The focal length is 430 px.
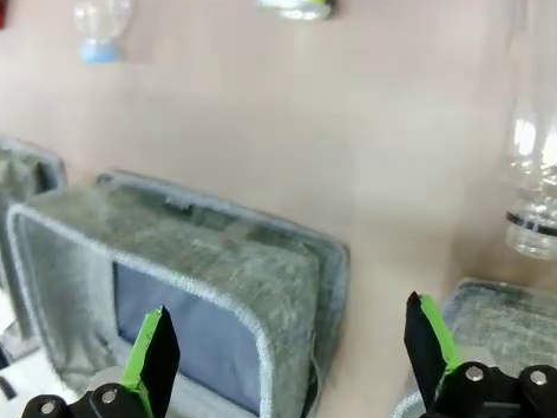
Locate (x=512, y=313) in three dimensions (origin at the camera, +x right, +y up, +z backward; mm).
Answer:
(139, -62, -224)

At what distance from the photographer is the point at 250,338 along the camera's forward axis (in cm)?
36.3

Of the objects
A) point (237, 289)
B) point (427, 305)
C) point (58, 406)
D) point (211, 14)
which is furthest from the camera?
point (211, 14)

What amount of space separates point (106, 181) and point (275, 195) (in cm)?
20.2

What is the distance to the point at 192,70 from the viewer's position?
0.346 metres

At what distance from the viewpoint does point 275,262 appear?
0.272m

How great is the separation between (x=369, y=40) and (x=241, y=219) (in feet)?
0.557

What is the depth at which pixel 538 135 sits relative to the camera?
0.227 meters

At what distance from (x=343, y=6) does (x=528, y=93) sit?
0.136 metres

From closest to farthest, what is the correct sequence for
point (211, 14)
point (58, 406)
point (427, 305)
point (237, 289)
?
point (58, 406)
point (427, 305)
point (237, 289)
point (211, 14)

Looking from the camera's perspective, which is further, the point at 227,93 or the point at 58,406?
the point at 227,93

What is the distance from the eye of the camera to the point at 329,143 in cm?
29.8

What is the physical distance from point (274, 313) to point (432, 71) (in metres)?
0.178

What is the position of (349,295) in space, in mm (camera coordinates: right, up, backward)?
(53, -64, -313)

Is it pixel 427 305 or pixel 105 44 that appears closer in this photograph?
pixel 427 305

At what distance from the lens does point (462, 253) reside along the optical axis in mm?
265

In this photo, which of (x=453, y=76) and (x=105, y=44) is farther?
(x=105, y=44)

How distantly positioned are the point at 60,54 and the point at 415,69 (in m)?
0.401

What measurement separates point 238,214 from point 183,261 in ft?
0.305

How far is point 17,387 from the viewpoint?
0.624 meters

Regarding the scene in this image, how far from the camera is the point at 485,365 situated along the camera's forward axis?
0.100m

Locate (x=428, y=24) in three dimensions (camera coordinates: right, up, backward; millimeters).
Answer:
(96, 118, -247)

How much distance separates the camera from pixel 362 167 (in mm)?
290
